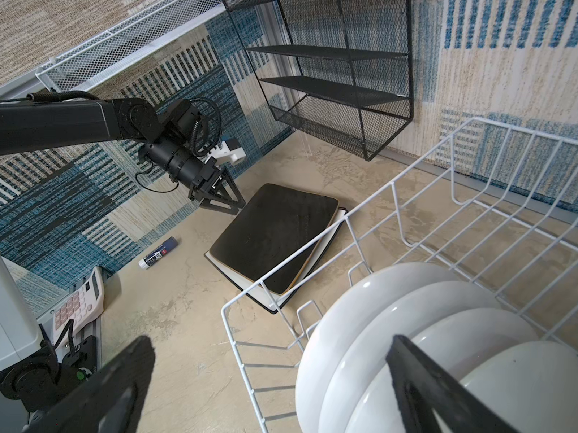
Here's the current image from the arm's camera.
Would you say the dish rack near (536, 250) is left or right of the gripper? Right
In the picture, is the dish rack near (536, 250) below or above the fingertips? Above
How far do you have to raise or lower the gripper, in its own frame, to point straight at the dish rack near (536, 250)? Down by 10.0 centimetres
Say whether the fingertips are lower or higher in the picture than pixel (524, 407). Higher
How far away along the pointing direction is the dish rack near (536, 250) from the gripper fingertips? 20.6 centimetres
